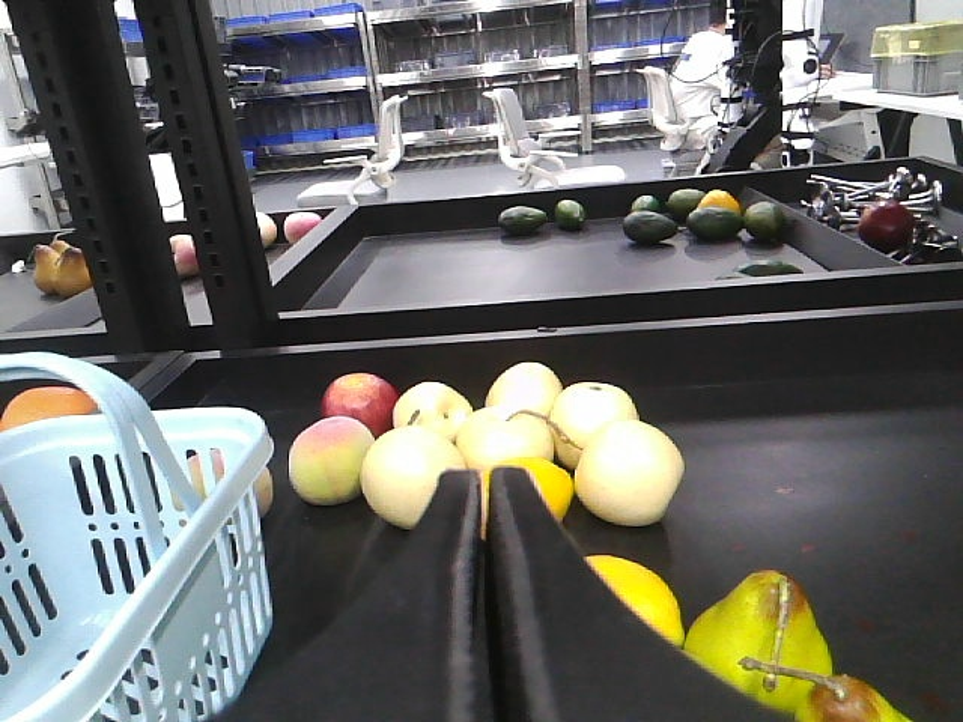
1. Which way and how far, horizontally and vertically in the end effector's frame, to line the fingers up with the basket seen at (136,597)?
146 mm to the left / 150 mm down.
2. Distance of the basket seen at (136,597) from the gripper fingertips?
265 mm.
